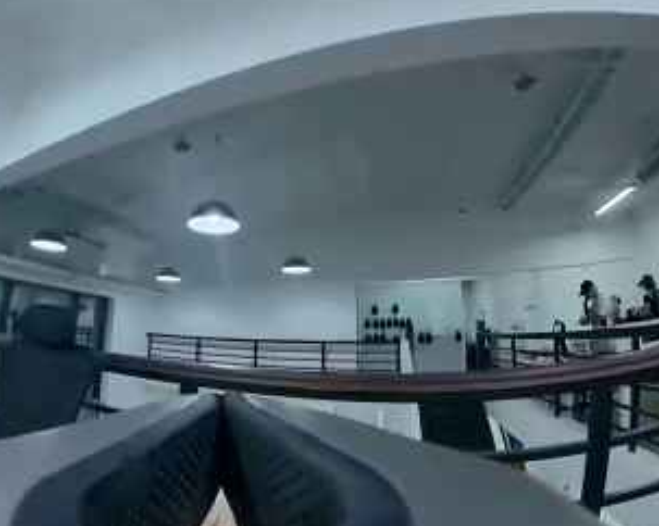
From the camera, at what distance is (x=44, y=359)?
3.026 feet

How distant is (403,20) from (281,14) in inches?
22.61

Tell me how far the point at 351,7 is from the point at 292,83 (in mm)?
438

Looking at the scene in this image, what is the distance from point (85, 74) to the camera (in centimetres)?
158.5

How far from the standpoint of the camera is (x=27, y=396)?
2.841 feet

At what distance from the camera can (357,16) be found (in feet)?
4.124

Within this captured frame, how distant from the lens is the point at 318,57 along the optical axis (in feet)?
4.265

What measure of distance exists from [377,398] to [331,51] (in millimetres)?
1312

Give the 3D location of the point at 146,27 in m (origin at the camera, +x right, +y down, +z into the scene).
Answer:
(-1.044, -1.485, 1.542)

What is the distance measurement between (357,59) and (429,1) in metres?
0.408

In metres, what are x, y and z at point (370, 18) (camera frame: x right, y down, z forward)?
(0.234, -1.020, 1.246)

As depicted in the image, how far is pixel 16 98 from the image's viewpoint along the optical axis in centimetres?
179.0

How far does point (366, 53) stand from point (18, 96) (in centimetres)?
284.8

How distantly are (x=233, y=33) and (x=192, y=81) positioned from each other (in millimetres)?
329

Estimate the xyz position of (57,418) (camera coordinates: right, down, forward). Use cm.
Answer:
(-88.7, 57.6, 84.2)

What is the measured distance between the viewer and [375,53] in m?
1.308

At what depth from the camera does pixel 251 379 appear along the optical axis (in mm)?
1016

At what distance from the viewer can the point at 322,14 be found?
1.296 metres
